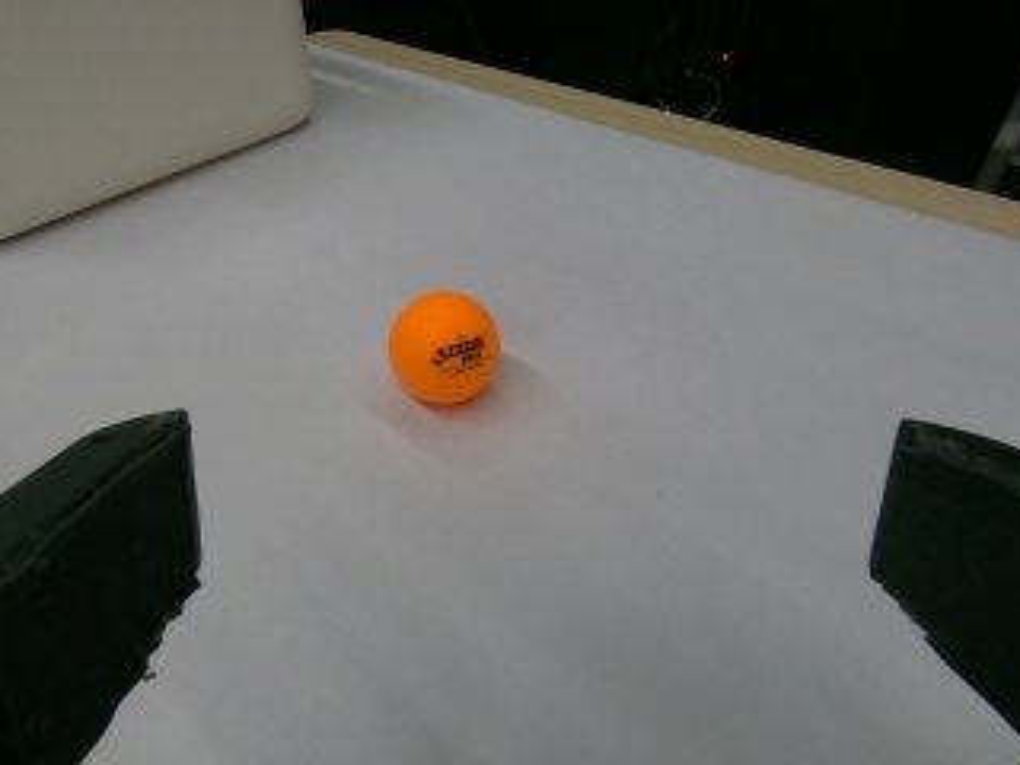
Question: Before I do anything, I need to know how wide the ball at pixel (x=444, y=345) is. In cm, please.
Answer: 3.7 cm.

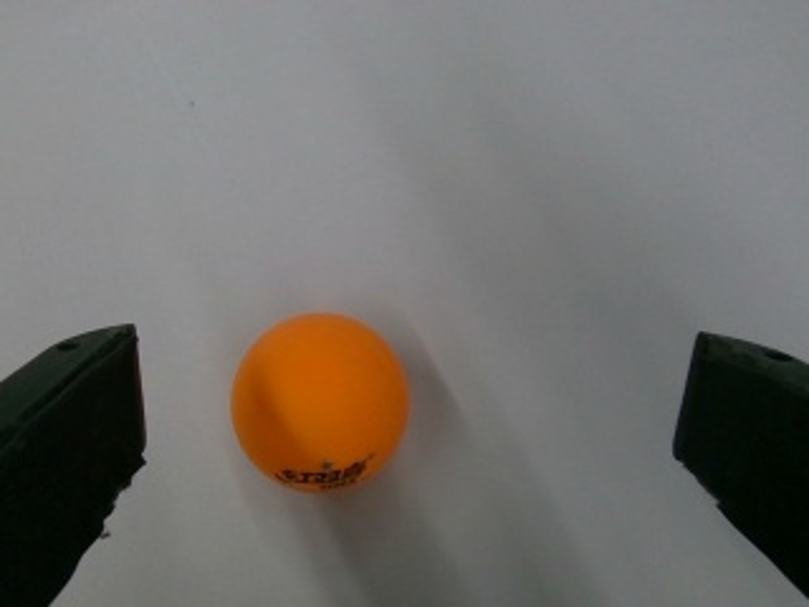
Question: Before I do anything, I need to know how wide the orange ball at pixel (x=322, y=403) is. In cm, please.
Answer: 3.8 cm.

